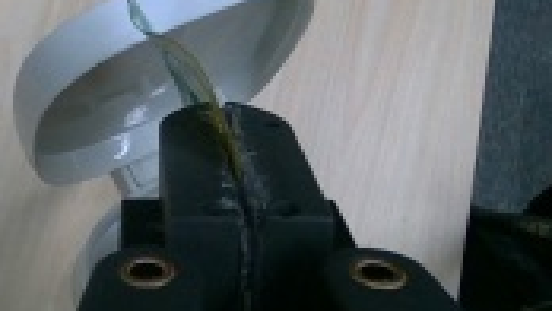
Which is farther out, point x=502, y=274 or point x=74, y=306?
point x=502, y=274
does the camera sit more than 31 inches from point x=328, y=157
nope
How far is point x=296, y=17 from me, looking through this camera, in inches?
6.6 inches
Work out how much farther point x=144, y=93 lies from the camera than point x=299, y=185 does. I need it in inches.
3.1 inches
Work out how far point x=312, y=71 is from the camera's viewpoint. I need it in inches.
13.9 inches
Estimate, in the real 3D scene, the distance from point x=328, y=157 to point x=502, y=274. I need it in inches.
4.8 inches
